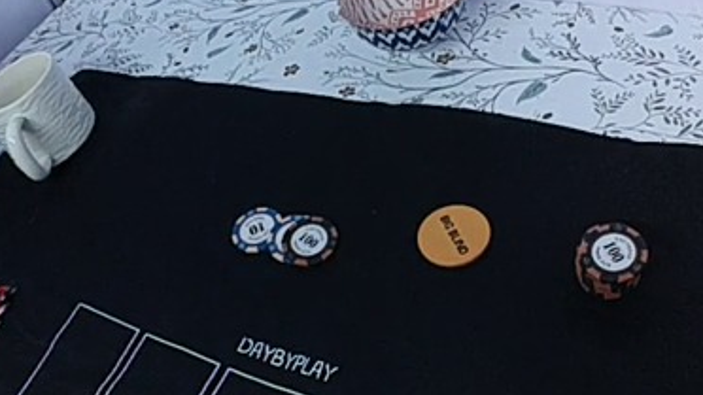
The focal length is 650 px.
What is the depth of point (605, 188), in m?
0.416
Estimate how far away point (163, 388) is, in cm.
39.0
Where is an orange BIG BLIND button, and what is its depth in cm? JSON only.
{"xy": [456, 233], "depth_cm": 41.9}
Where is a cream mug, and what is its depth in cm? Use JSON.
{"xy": [33, 104], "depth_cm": 54.5}
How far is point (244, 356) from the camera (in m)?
0.393
